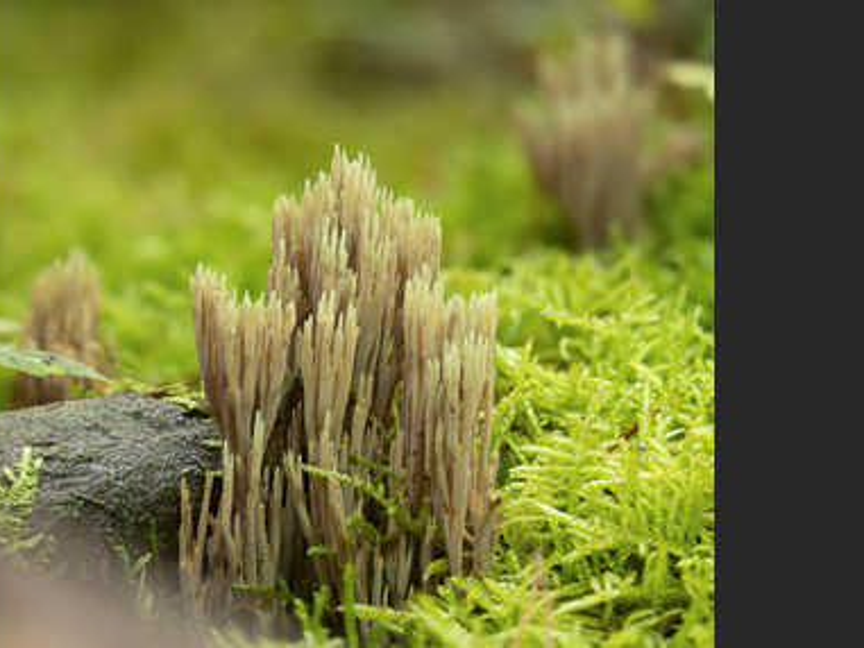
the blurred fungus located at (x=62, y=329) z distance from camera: 14.5 inches
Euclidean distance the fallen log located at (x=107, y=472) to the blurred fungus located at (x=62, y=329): 2.9 inches
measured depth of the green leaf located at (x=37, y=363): 12.4 inches
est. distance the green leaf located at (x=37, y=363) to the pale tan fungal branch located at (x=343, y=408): 2.7 inches
